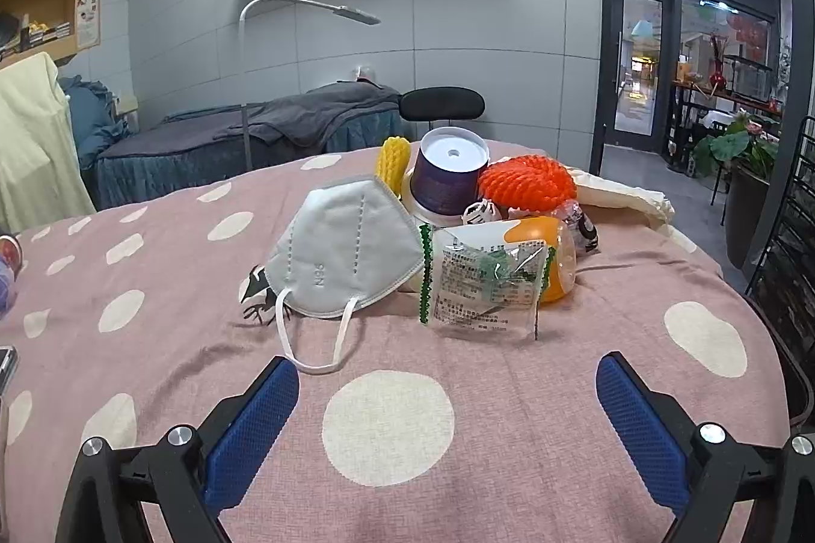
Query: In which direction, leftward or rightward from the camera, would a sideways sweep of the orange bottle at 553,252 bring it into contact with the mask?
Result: Leftward
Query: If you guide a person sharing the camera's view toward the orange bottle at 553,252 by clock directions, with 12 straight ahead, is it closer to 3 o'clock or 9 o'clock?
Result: 3 o'clock
